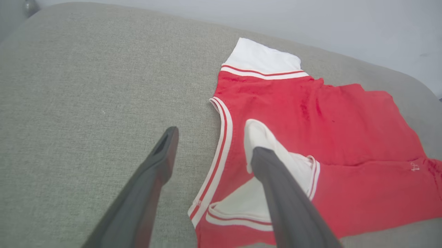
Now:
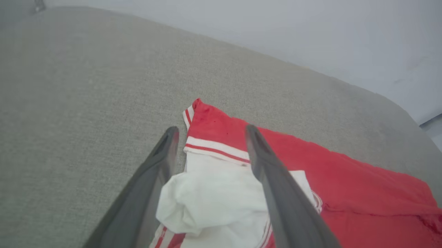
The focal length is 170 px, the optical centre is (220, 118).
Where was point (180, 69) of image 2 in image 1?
[194, 80]
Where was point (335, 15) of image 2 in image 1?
out of view
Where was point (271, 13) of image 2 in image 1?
out of view
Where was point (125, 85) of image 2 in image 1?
[140, 111]
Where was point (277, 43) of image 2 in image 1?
[295, 21]
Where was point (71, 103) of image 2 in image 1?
[89, 141]
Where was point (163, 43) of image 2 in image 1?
[171, 45]
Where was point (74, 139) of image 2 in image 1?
[101, 185]
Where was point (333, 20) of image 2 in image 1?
out of view
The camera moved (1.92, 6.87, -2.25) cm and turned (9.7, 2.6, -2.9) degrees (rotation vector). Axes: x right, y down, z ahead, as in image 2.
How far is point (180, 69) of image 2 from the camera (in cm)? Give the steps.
In image 1: (194, 80)
Lens distortion: small
With the camera's turn undone = (194, 80) rotated by (-9.7, -2.6, 2.9) degrees = (188, 108)
Disparity in y = 108 − 69 = 39 px
Pixels from centre = 108 − 118 = -10 px
Depth = (focal length × move down − pixels from centre × move ahead) ÷ disparity = (170 × 6.87 − (-10) × (-2.25)) ÷ 39 = (1167.9 − 22.5) ÷ 39 = 1145.4 ÷ 39 = 29.4 cm
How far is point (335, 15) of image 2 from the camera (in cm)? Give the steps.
In image 1: out of view, so can't triangulate
Depth by eye ≈ 54.0 cm
